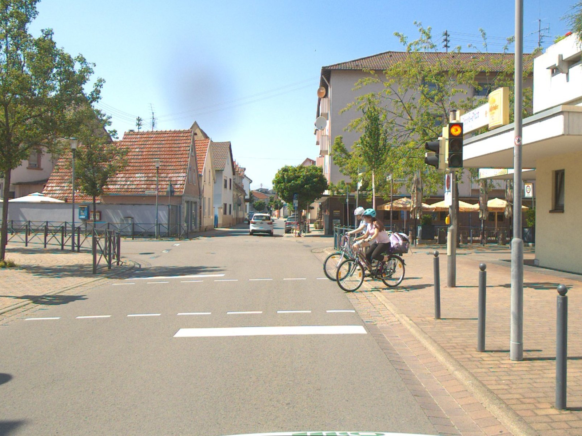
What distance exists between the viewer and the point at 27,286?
12.6 metres

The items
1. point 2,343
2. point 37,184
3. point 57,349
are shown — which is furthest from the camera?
point 37,184

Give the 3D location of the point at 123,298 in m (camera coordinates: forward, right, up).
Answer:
(10.57, -2.99, -1.38)

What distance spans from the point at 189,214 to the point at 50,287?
33.1m

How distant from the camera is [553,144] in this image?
12.2 metres

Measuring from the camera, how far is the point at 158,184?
1703 inches

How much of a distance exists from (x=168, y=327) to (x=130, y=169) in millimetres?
38755

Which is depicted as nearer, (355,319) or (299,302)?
(355,319)

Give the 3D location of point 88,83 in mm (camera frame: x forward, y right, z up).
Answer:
(16826, -5746, 3654)

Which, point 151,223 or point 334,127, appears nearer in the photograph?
point 151,223

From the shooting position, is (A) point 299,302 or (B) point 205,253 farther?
(B) point 205,253

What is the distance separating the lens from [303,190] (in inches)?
1653

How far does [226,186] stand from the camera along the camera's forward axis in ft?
216

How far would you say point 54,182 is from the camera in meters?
46.8

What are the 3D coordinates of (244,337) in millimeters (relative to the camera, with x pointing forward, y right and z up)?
(7243, -567, -1405)

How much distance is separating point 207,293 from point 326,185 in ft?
106

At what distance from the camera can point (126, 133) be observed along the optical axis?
47.2 meters

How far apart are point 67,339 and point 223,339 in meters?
2.01

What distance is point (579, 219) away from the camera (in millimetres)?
13448

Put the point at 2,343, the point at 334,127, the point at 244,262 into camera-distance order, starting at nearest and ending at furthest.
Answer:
the point at 2,343
the point at 244,262
the point at 334,127

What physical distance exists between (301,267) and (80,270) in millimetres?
6010

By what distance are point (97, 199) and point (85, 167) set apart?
7.73 m

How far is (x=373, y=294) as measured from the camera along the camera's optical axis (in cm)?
1040
